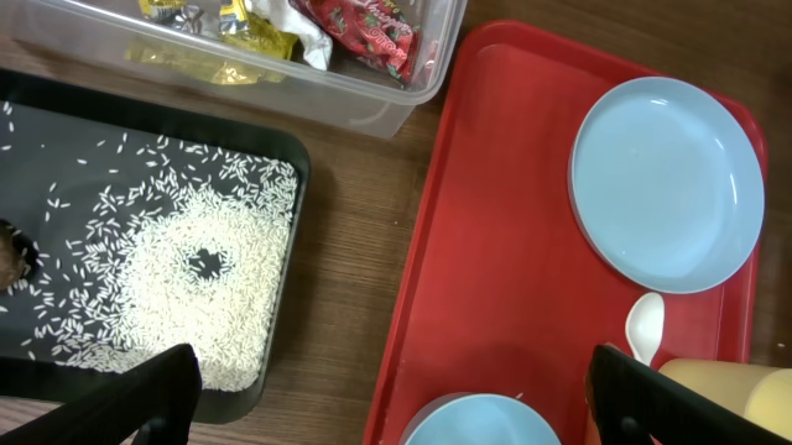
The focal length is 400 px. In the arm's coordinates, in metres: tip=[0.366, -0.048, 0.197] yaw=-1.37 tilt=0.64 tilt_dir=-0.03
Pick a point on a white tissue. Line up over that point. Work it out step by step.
White tissue: at (285, 20)
Where the gripper would land: (348, 313)
Gap right in the picture ~ -0.051 m
Gap up in the picture ~ 0.203 m
Picture right, in the arm's axes = (cos(yaw), sin(yaw)) = (cos(-1.37), sin(-1.37)) = (0.199, -0.980)
Picture up, in the arm's axes = (-sin(yaw), cos(yaw)) = (0.980, 0.199)
Move = gap right * picture right + gap up * picture up = -0.051 * (0.199, -0.980) + 0.203 * (0.980, 0.199) = (0.189, 0.090) m
Target = tip + move = (0.366, -0.048) + (0.189, 0.090) = (0.555, 0.042) m
Distance to move = sqrt(0.189**2 + 0.090**2) = 0.209 m
Lined up already (within 0.02 m)? 0.209 >= 0.02, so no
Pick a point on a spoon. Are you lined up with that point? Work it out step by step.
Spoon: at (647, 313)
Where the gripper would land: (348, 313)
Gap right in the picture ~ 0.242 m
Gap up in the picture ~ 0.000 m
Picture right, in the arm's axes = (cos(yaw), sin(yaw)) = (cos(-1.37), sin(-1.37)) = (0.199, -0.980)
Picture up, in the arm's axes = (-sin(yaw), cos(yaw)) = (0.980, 0.199)
Move = gap right * picture right + gap up * picture up = 0.242 * (0.199, -0.980) + 0.000 * (0.980, 0.199) = (0.048, -0.237) m
Target = tip + move = (0.366, -0.048) + (0.048, -0.237) = (0.414, -0.285) m
Distance to move = sqrt(0.048**2 + (-0.237)**2) = 0.242 m
Lined up (within 0.02 m)? 0.242 >= 0.02, so no
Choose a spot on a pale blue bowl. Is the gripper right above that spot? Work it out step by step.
Pale blue bowl: at (666, 186)
Where the gripper would land: (348, 313)
Gap right in the picture ~ 0.277 m
Gap up in the picture ~ 0.110 m
Picture right, in the arm's axes = (cos(yaw), sin(yaw)) = (cos(-1.37), sin(-1.37)) = (0.199, -0.980)
Picture up, in the arm's axes = (-sin(yaw), cos(yaw)) = (0.980, 0.199)
Move = gap right * picture right + gap up * picture up = 0.277 * (0.199, -0.980) + 0.110 * (0.980, 0.199) = (0.163, -0.250) m
Target = tip + move = (0.366, -0.048) + (0.163, -0.250) = (0.529, -0.298) m
Distance to move = sqrt(0.163**2 + (-0.250)**2) = 0.298 m
Lined up (within 0.02 m)? 0.298 >= 0.02, so no
